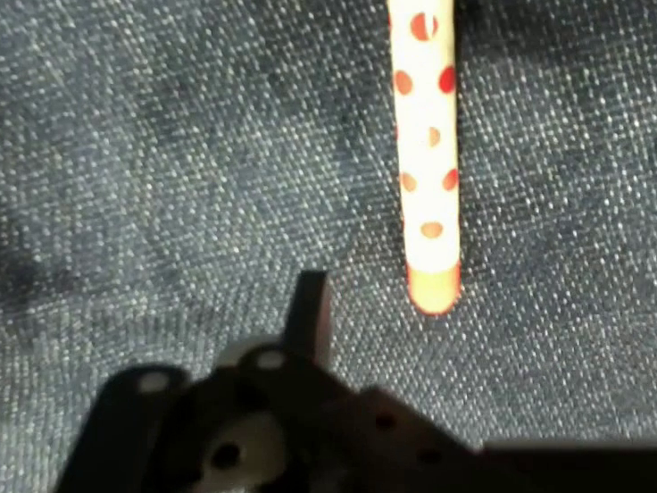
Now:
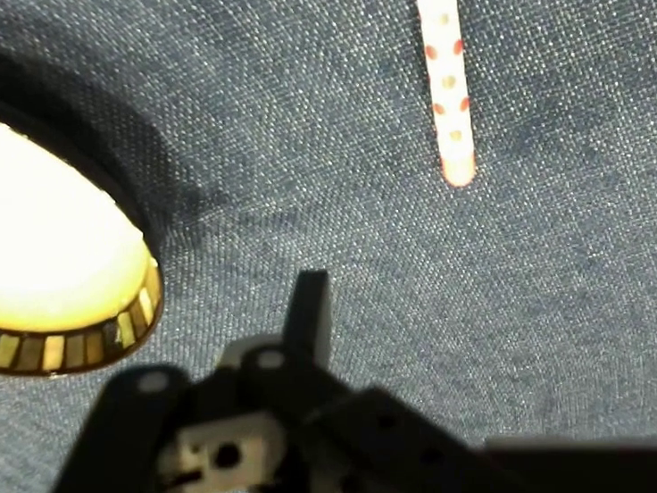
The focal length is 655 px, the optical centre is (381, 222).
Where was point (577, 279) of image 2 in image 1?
hidden
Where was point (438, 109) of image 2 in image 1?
[408, 183]
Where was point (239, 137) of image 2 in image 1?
[99, 192]
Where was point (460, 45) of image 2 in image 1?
[452, 78]
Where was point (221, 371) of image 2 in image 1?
on the gripper
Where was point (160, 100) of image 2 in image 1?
out of view
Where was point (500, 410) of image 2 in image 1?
out of view
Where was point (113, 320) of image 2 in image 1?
out of view
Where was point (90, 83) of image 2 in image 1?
out of view
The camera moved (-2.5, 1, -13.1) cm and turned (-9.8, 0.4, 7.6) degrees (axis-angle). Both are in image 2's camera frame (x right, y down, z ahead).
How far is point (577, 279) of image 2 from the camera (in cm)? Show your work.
Same point in image 1: hidden, so can't triangulate
Depth by eye ≈ 42.4 cm
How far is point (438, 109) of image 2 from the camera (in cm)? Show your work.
Same point in image 1: (408, 183)
Lens distortion: small
With the camera's turn undone = (408, 183) rotated by (9.8, -0.4, -7.6) degrees = (391, 66)
Disparity in x = 391 − 438 = -47 px
Pixels from centre = 391 − 381 = 10 px
Depth = (focal length × move right − pixels from centre × move ahead) ÷ disparity = (655 × (-2.5) − 10 × (-13.1)) ÷ (-47) = (-1637.5 − (-131)) ÷ (-47) = -1506.5 ÷ (-47) = 32.1 cm
